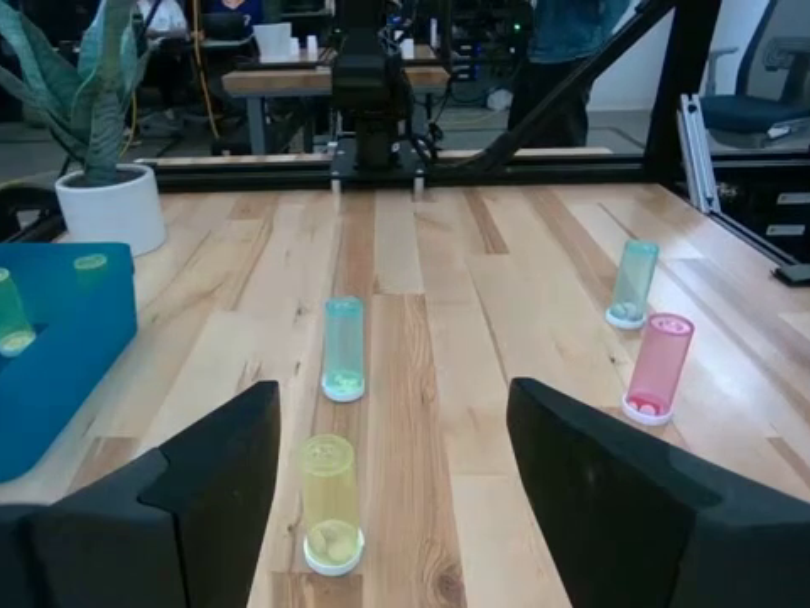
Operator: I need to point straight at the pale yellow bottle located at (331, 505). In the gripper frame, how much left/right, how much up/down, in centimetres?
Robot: Left: 1.8 centimetres; down: 9.8 centimetres.
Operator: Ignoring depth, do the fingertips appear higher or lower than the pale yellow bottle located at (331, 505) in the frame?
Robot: Higher.
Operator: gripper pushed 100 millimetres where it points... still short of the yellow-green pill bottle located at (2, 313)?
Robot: Yes.
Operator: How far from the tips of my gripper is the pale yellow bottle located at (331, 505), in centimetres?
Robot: 13.3 centimetres.
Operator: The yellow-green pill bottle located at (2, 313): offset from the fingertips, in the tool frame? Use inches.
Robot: Left: 10.2 inches; down: 3.1 inches; forward: 10.5 inches.
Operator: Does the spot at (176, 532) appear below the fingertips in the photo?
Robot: Yes.
